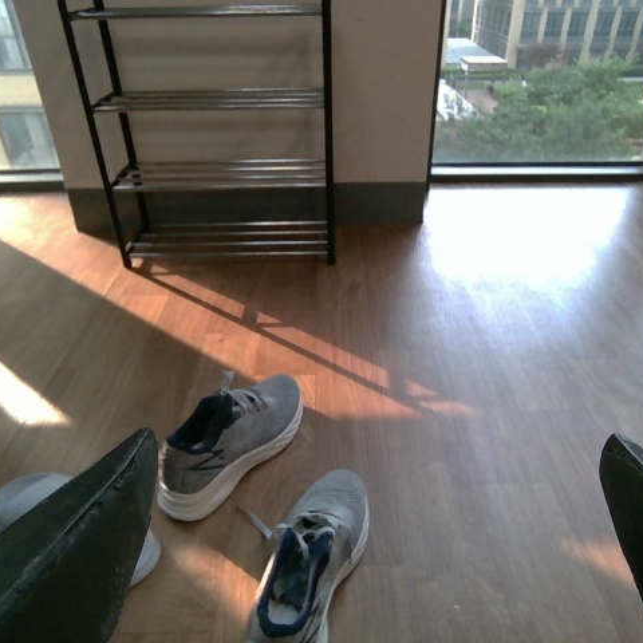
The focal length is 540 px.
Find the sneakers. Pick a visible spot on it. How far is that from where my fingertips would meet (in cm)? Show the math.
Where the fingertips would meet: pixel (378, 447), depth ≈ 10.0 cm
Sneakers: pixel (229, 441), depth ≈ 67.7 cm
Ahead = object depth - fingertip depth = 67.7 - 10.0 = 57.7 cm
Right of the fingertips ≈ -14.4 cm
Down from the fingertips ≈ 12.2 cm
Straight-line distance = √(ahead² + right² + down²) = √(57.7² + (-14.4)² + 12.2²) = 60.7 cm
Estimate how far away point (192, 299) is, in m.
1.143
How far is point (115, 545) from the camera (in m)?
0.083
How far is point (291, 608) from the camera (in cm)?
52.4
